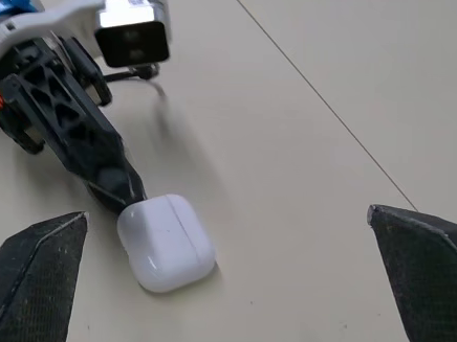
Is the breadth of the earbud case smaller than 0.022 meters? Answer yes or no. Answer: No.
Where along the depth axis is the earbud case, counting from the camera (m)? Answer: Approximately 0.228 meters.
